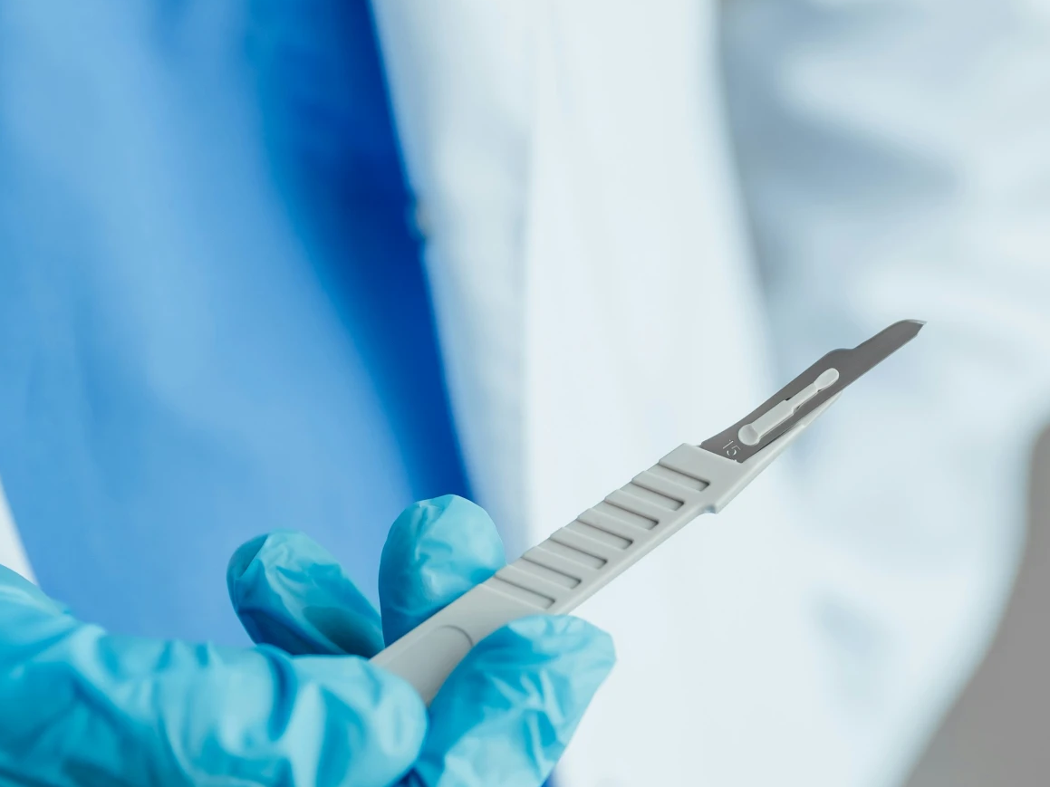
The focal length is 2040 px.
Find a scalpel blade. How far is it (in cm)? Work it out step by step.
Location: (808, 393)
Endpoints: (712, 454), (920, 323)
Apparent size = √((920 − 712)² + (454 − 323)²) = 246 px
True size ≈ 3.7 cm
Distance from the camera = focal length × true size / apparent size = 2040 × 3.7 / 246 = 30.7 cm
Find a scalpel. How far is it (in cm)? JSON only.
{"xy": [567, 568], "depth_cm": 29.2}
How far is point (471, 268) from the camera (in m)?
0.419
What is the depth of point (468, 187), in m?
0.418
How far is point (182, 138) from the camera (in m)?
0.410
